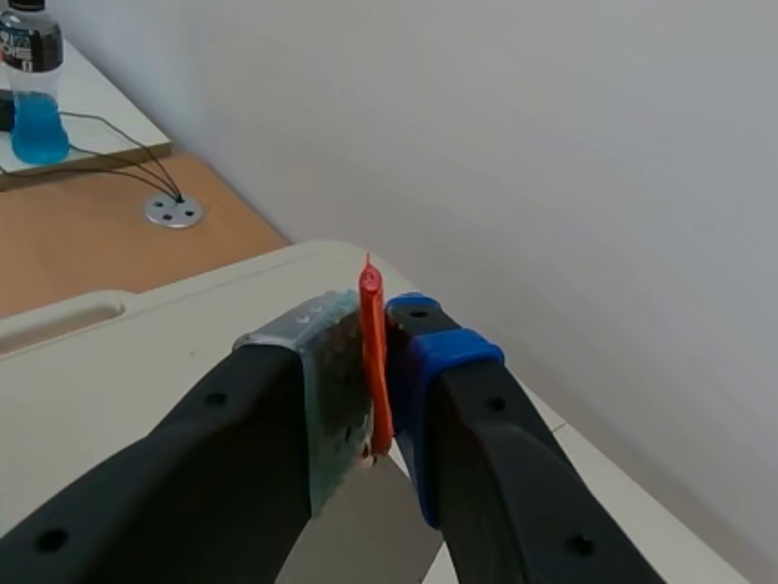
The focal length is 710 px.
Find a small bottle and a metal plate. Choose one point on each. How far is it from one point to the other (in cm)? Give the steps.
Small bottle: at (29, 31), depth: about 81.8 cm
Metal plate: at (171, 213), depth: about 94.8 cm
Gap across the image: about 22.9 cm
Depth gap = 94.8 - 81.8 = 13.0 cm
Straight-line distance = sqrt(gap across the image^2 + depth gap^2) = sqrt(22.9^2 + 13.0^2) = 26.3 cm
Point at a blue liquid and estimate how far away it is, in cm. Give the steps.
Pixel: (38, 135)
Edges: (39, 95), (39, 164)
Size in pixels = 164 - 95 = 69 px
Actual size: about 8.9 cm
Distance = focal length * actual size / size in pixels = 710 * 8.9 / 69 = 91.6 cm
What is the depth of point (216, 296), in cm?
55.4
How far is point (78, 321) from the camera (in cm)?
50.9
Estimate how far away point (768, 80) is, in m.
0.512
